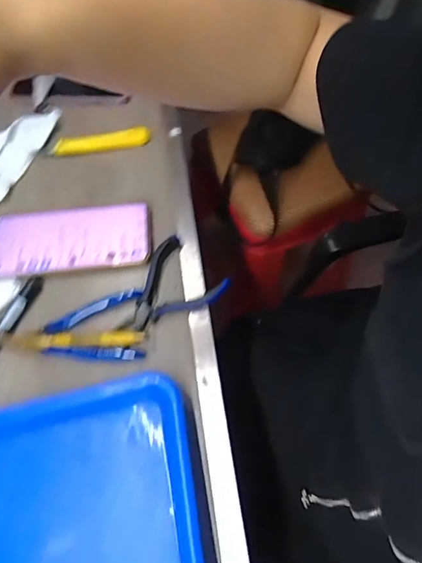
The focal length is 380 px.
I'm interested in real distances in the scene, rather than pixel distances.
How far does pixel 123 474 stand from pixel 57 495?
0.173 feet

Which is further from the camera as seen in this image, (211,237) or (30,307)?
(211,237)

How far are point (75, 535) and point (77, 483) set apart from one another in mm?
35

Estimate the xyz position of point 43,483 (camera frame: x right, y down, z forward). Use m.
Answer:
(-0.132, 0.158, 0.341)

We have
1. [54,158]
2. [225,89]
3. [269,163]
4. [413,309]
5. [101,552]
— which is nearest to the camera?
[413,309]

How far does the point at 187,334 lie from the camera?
1.234 ft

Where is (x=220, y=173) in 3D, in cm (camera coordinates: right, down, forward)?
(1.9, -20.6, 69.7)

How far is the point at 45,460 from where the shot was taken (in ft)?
1.128

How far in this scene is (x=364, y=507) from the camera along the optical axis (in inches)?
12.04

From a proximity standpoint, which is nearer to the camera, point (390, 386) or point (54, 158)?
point (390, 386)

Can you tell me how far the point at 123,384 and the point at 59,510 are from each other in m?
0.104

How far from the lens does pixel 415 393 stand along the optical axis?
0.625 ft

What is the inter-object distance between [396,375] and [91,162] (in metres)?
0.414

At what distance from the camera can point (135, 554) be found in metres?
0.321

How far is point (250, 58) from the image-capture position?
0.256m

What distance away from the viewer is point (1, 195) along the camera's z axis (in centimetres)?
44.8

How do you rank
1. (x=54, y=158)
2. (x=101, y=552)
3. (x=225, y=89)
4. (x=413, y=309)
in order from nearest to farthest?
(x=413, y=309) → (x=225, y=89) → (x=101, y=552) → (x=54, y=158)

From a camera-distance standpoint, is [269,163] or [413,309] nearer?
[413,309]

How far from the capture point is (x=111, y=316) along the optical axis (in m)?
0.380

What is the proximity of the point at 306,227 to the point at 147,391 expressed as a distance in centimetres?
45.9

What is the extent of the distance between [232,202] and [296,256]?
0.420 m

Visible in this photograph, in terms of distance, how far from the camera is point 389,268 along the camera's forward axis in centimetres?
20.6

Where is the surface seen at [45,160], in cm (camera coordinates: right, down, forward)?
(-19.7, -14.9, 46.3)
